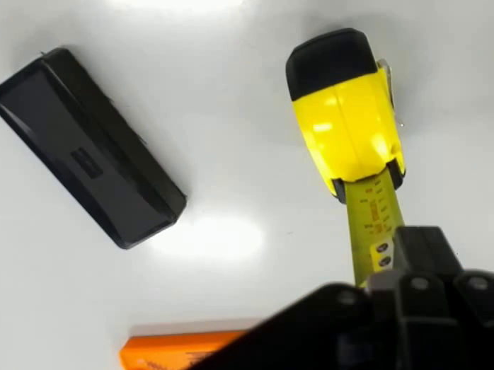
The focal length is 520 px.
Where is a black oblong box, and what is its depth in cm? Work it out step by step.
Position in the image: (52, 105)
Endpoints: (22, 68), (159, 230)
Span in the image = sqrt((159 - 22)^2 + (230 - 68)^2) = 212 px
Physical span ≈ 11.8 cm
Distance from the camera = focal length * physical span / span in the image = 520 * 11.8 / 212 = 28.9 cm
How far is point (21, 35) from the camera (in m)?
0.30
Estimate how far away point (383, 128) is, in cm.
24.8
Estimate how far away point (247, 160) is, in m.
0.34
